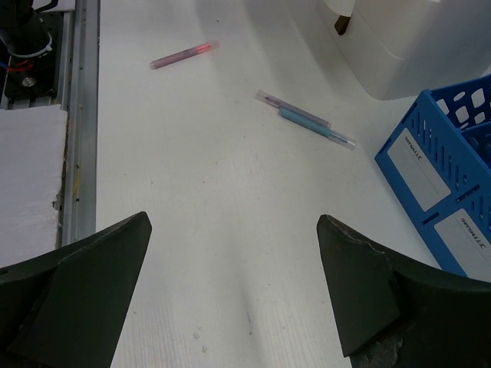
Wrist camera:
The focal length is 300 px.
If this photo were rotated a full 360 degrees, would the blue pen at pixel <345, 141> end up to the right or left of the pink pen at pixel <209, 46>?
Right

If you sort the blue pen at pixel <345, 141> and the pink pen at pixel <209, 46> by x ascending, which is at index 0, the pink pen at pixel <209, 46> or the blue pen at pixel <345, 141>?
The pink pen

